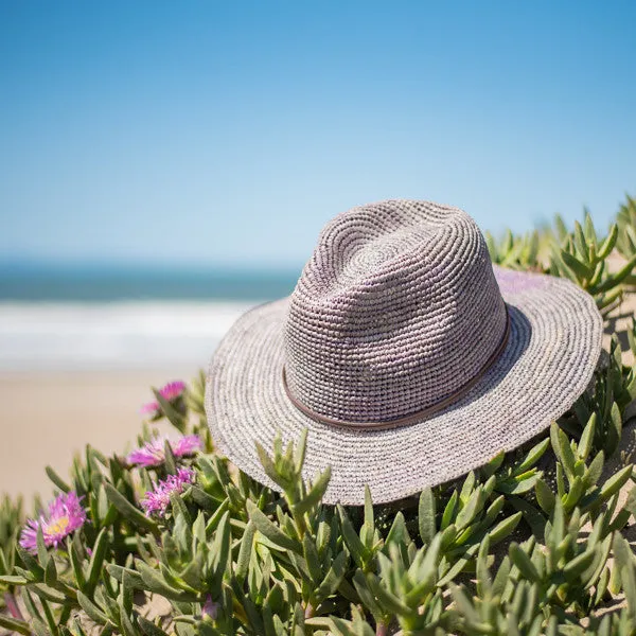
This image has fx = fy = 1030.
Using depth, how far is the hat brim at (422, 444) from the straw fedora hat at (400, 356) in millimetres? No need to be exact.
Answer: Straight line: 73 millimetres.
How broad is the hat crown at (392, 313) in millimetres? No need to be exact.
Answer: Maybe 168 millimetres.
Say how far the magenta flower at (159, 451) is from the hat crown at (392, 313). I need it in millimetres. No need to be exact.
Answer: roughly 275 millimetres
How far does the straw fedora hat at (400, 356) extend at its longest in millimetres? No need to be exact.
Answer: About 334 millimetres, I think.
checking depth order, the magenta flower at (159, 451) or the straw fedora hat at (400, 356) nearer the camera?
Answer: It's the straw fedora hat.
